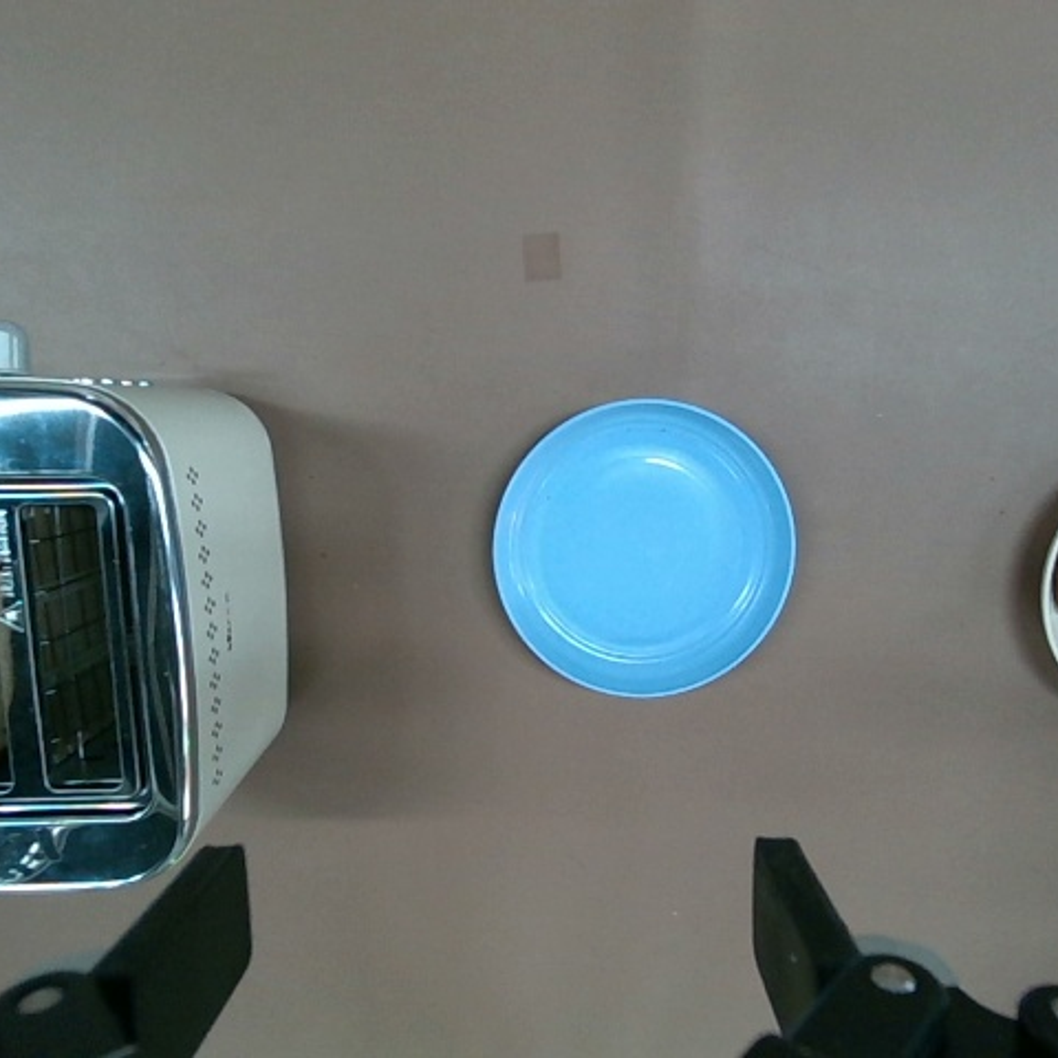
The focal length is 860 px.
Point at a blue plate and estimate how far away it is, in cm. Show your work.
Pixel: (644, 549)
Endpoints: (492, 548), (796, 548)
Apparent size = 796 - 492 = 304 px
True size ≈ 20.0 cm
Distance from the camera = focal length × true size / apparent size = 860 × 20.0 / 304 = 56.6 cm
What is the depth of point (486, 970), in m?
0.630
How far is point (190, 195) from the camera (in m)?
0.535
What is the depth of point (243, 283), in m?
0.545
